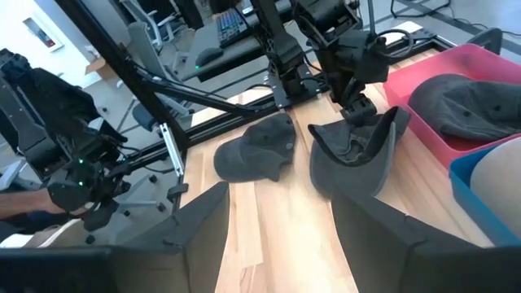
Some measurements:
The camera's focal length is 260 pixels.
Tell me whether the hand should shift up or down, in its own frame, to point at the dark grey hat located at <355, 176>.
It's down in the gripper's frame.
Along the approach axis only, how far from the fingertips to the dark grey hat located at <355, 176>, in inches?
13.5 in ahead.
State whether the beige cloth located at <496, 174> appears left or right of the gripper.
Right, that's it.
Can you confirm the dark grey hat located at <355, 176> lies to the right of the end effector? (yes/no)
yes
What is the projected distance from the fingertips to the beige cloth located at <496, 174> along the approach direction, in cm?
22.1 cm along the approach axis.
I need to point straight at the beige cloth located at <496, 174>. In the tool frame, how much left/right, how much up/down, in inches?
Move 12.2 in right and 4.0 in down.
